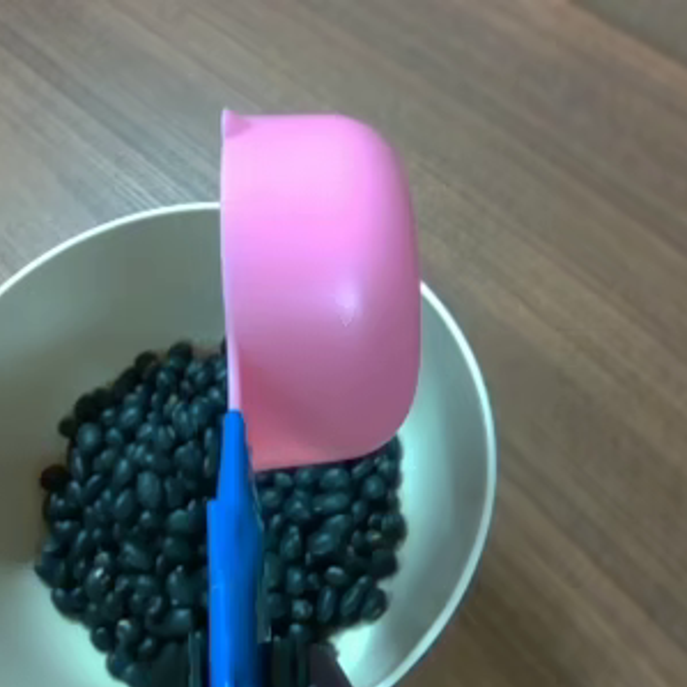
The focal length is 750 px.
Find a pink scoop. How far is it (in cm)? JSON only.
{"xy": [320, 263], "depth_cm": 11.9}
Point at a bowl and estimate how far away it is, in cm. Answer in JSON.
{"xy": [116, 297], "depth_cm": 26.1}
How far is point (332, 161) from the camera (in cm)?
12.5
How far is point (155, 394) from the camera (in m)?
0.266
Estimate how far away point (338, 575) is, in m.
0.231
